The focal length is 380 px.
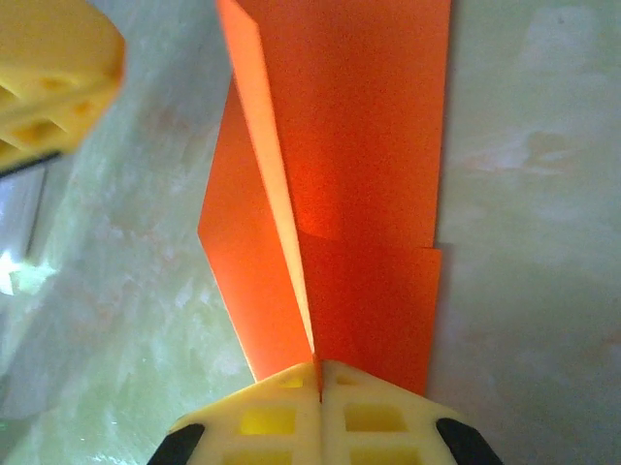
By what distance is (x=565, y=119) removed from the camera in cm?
7.7

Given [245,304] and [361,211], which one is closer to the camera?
[361,211]

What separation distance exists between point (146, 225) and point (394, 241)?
0.463 feet

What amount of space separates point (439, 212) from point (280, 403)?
0.056 metres

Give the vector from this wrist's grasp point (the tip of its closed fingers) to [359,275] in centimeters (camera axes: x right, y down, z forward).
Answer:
(1.0, -2.5, 0.6)

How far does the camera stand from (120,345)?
0.183 metres

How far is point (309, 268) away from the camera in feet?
0.354

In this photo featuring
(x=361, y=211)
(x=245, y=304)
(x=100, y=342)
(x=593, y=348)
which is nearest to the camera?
(x=593, y=348)

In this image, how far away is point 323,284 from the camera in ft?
0.343

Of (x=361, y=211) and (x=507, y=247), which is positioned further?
(x=361, y=211)

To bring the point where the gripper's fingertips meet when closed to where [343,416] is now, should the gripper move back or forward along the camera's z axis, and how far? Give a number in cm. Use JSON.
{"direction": "back", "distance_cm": 2.6}

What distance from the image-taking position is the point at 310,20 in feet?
0.378

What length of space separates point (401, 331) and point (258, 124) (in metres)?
0.093

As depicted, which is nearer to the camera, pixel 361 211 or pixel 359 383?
pixel 359 383

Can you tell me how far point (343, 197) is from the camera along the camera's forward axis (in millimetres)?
105

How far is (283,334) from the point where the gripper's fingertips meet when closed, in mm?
26

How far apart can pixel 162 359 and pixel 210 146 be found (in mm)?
93

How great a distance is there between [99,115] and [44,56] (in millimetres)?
22

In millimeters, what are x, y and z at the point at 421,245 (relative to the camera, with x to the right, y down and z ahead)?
(26, 3, 91)

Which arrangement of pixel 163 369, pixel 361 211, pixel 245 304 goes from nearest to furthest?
pixel 361 211 < pixel 245 304 < pixel 163 369

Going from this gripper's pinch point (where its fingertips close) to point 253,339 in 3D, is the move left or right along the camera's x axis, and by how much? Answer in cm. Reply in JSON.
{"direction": "left", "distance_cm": 2.1}

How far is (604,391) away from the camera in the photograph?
0.214 feet

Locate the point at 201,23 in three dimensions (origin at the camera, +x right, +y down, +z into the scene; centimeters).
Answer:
(-5.7, -10.7, 19.2)

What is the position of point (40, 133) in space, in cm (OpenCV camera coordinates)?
(-7.2, -2.6, 9.8)

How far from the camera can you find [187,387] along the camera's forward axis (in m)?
0.142

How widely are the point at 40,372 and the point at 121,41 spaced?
253mm

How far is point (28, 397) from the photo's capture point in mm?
256
